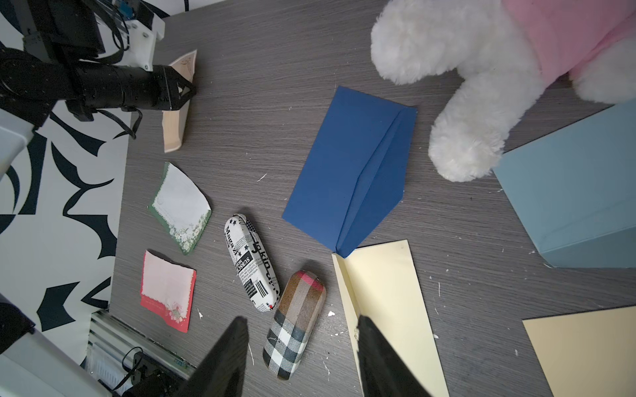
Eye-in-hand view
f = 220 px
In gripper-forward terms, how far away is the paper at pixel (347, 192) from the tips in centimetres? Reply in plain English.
In the gripper's forward direction, the gap from the tips to the paper at pixel (347, 192) measures 24.5 centimetres.
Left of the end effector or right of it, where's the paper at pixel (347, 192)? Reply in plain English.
To grasp the paper at pixel (347, 192), the jaws have to slide right.
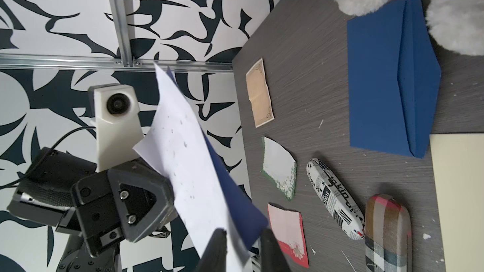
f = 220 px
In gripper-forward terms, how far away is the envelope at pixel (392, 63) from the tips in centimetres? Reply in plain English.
In the gripper's forward direction, the gap from the tips to the envelope at pixel (392, 63) measures 27.9 centimetres.
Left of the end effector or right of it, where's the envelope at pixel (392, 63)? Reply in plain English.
To grasp the envelope at pixel (392, 63), the jaws have to slide right.
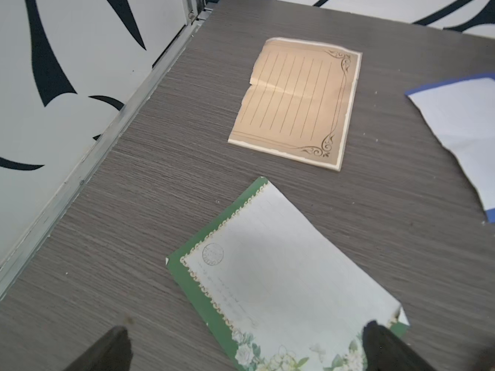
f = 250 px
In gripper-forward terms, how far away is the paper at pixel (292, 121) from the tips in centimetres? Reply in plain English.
In the gripper's forward direction, the gap from the tips to the paper at pixel (292, 121) measures 23.8 centimetres.
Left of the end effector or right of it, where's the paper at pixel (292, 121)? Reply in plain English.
To grasp the paper at pixel (292, 121), the jaws have to slide right.
